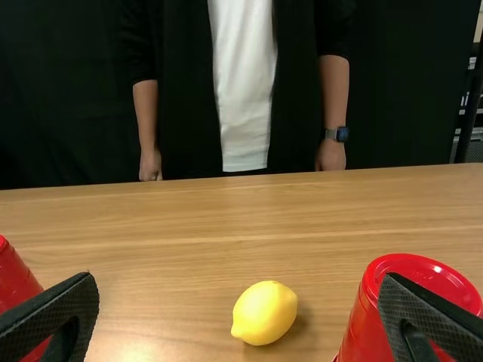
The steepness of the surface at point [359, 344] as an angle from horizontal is 86°.
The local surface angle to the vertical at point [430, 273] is 81°.
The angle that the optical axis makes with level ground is 24°.
